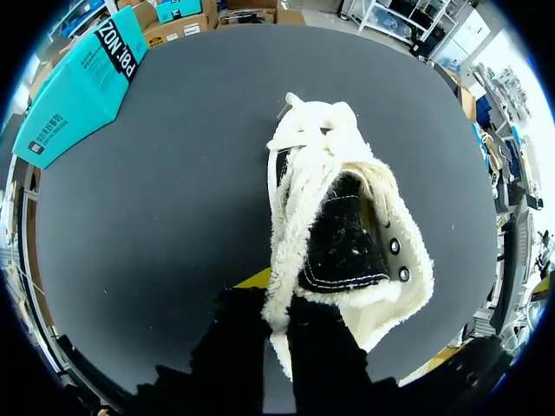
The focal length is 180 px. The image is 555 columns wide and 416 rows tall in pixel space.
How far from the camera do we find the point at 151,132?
0.574ft

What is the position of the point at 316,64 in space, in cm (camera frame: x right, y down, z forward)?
(5.8, -21.3, 21.8)

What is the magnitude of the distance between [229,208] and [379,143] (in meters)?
0.191

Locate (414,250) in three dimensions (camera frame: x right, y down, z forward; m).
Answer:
(0.070, 0.024, 0.073)

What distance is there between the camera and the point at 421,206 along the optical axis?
186 mm

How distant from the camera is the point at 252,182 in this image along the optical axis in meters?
0.173

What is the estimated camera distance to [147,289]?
14.2 cm

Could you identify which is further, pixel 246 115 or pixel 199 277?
pixel 246 115

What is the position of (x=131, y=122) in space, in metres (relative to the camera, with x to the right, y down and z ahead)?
(-0.208, -0.114, 0.176)

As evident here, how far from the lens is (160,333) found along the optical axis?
133 millimetres

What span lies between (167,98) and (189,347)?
0.310m

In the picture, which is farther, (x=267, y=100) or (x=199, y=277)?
(x=267, y=100)

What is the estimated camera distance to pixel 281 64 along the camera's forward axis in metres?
0.211

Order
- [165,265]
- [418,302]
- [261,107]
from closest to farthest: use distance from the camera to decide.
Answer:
[418,302] → [165,265] → [261,107]

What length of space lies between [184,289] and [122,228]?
102 mm

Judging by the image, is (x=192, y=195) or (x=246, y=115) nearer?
(x=192, y=195)

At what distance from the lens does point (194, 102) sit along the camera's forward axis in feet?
0.612

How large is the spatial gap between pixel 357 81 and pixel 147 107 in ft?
1.026

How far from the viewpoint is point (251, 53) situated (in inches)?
8.42

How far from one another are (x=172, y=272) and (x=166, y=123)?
0.172 metres

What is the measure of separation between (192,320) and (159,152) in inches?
7.25

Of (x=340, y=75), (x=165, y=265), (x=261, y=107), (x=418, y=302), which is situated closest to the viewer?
(x=418, y=302)

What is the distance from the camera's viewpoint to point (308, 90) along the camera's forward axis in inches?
7.98
